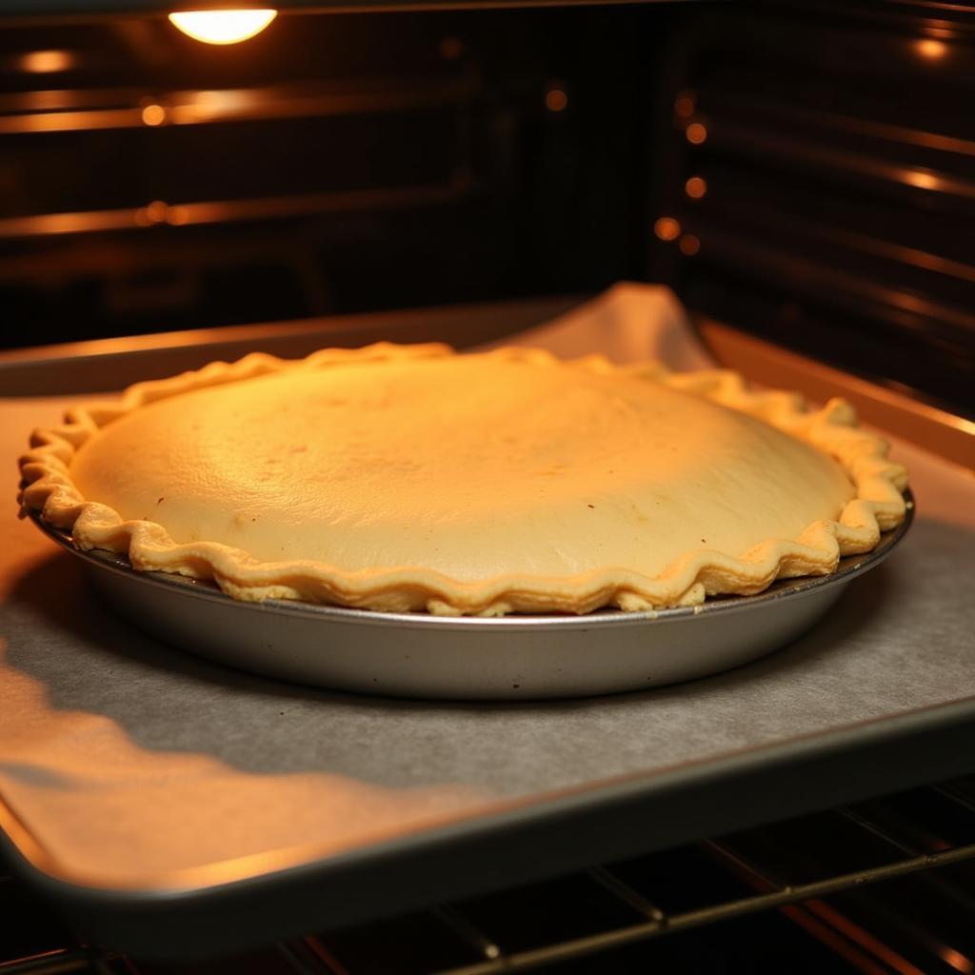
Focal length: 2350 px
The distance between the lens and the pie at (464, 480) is 65.5 centimetres.
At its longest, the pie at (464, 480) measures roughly 25.0 centimetres.
